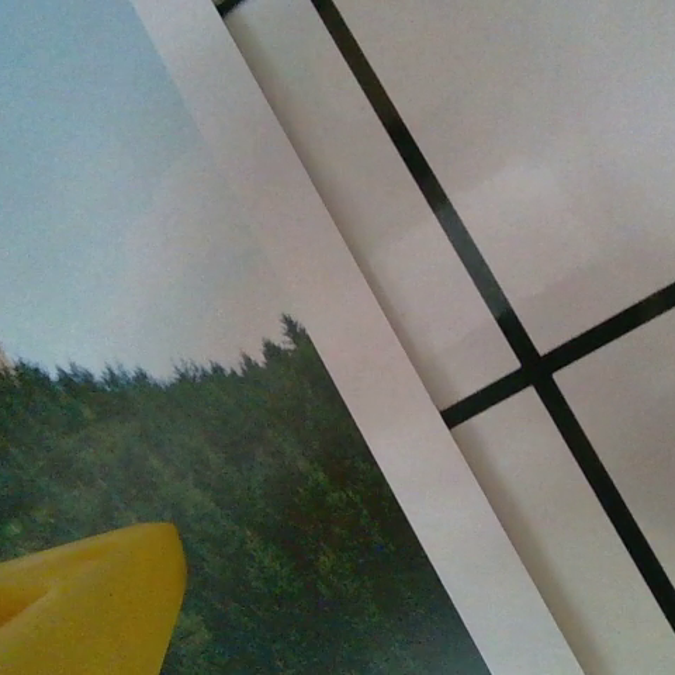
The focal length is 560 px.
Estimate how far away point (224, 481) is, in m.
0.12
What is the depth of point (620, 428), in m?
0.10
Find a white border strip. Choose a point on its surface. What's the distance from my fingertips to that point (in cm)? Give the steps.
Where the fingertips would meet: pixel (430, 548), depth ≈ 9.3 cm
White border strip: pixel (485, 580), depth ≈ 10.3 cm
Ahead = object depth − fingertip depth = 10.3 − 9.3 = 1.0 cm
Right of the fingertips ≈ 1.1 cm
Down from the fingertips ≈ 1.0 cm
Total distance = √(ahead² + right² + down²) = √(1.0² + 1.1² + 1.0²) = 1.8 cm
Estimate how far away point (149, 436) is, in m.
0.12
